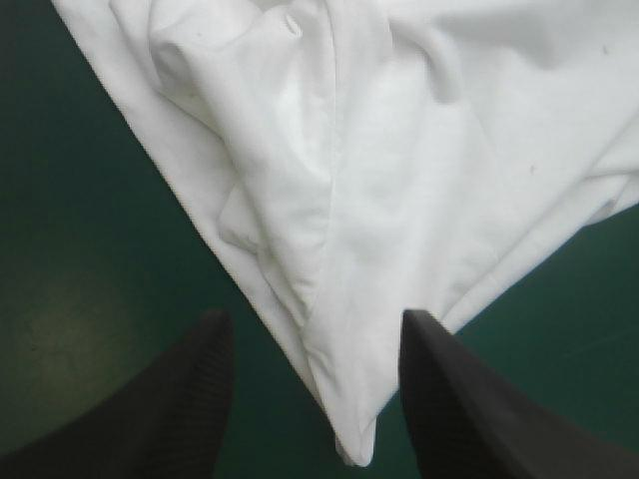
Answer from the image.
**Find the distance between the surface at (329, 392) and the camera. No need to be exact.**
10 inches.

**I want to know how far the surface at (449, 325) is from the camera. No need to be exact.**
10 inches.

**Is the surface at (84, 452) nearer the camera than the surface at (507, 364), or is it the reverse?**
The surface at (84, 452).

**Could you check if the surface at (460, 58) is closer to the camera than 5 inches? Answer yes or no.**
No.

